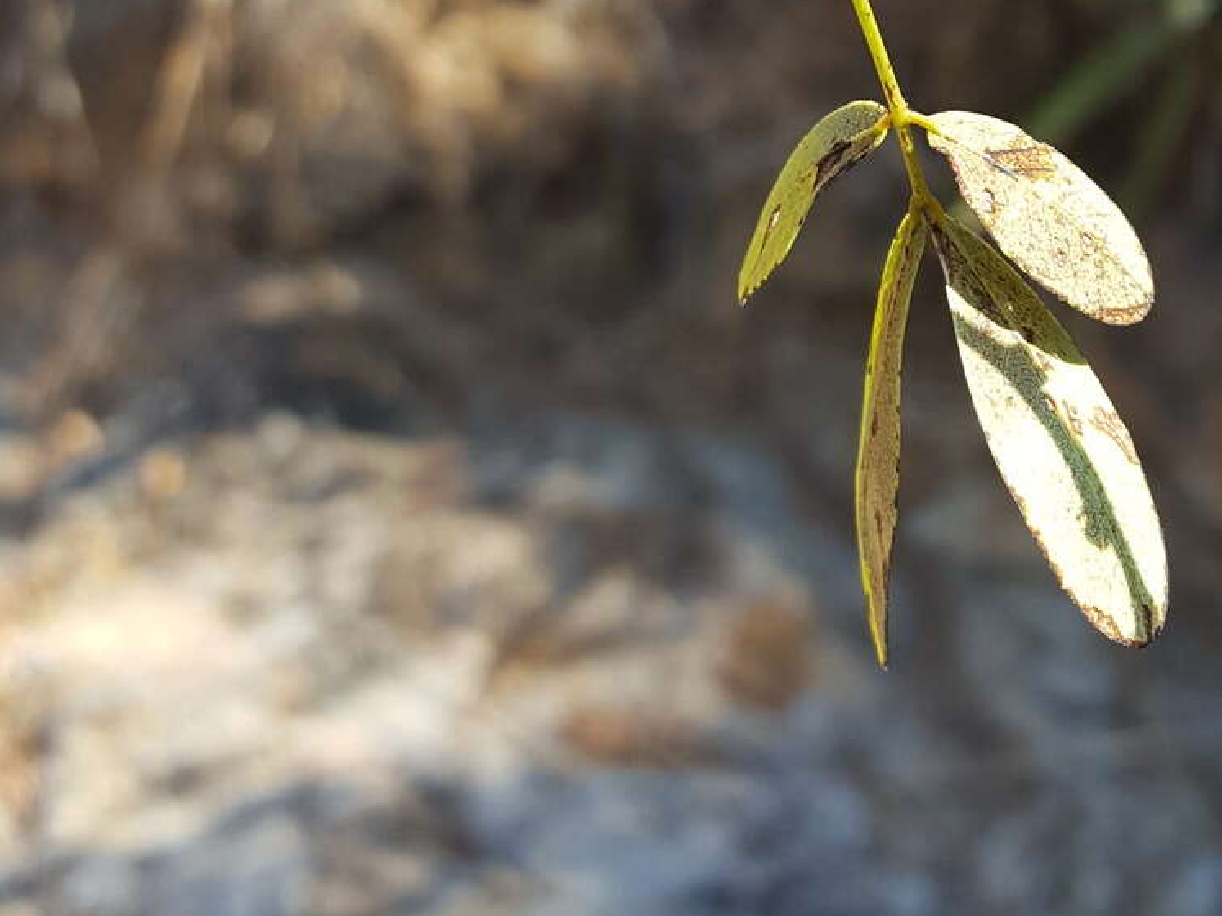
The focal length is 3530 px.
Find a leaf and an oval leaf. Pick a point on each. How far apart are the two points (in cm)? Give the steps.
Leaf: pixel (884, 419), depth ≈ 14.4 cm
Oval leaf: pixel (1057, 442), depth ≈ 14.1 cm
Offset in the image plane ≈ 0.7 cm
Depth offset = 14.4 - 14.1 = 0.3 cm
Straight-line distance = sqrt(offset in the image plane^2 + depth offset^2) = sqrt(0.7^2 + 0.3^2) = 0.8 cm
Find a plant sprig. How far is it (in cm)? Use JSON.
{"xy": [987, 308], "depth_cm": 14.6}
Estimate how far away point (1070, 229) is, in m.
0.14
